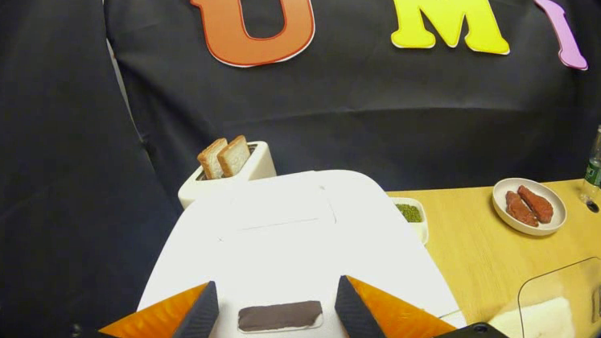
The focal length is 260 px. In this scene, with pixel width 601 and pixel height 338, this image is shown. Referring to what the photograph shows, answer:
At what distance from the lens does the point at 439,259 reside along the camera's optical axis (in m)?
0.337

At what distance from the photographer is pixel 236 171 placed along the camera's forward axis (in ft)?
1.247

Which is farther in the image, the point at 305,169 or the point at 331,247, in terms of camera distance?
the point at 305,169

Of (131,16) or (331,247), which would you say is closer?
(331,247)

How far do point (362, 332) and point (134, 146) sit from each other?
0.692 m

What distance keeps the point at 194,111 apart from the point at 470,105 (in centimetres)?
68.3

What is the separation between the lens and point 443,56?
48.0 centimetres

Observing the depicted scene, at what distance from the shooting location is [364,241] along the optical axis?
190mm

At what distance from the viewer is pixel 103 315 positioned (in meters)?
0.443

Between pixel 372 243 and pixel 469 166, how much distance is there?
22.26 inches

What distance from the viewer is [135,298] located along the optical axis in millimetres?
546

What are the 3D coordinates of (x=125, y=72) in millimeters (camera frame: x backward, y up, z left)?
(-532, 311, 468)

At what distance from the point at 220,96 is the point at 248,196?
40.4 cm

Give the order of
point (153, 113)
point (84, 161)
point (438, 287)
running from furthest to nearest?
point (153, 113) > point (84, 161) > point (438, 287)

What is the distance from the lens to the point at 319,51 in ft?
1.696

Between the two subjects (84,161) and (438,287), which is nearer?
(438,287)

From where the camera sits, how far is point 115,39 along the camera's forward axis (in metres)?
0.480

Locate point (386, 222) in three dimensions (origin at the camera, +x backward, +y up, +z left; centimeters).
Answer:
(-20.6, -5.1, -7.4)

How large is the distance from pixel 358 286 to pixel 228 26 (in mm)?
618

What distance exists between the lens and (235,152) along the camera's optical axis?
1.307 feet

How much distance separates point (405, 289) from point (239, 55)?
58.7 centimetres

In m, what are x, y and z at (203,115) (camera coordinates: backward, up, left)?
(-0.592, 0.153, 0.239)

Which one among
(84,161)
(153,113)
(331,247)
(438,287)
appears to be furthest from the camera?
(153,113)
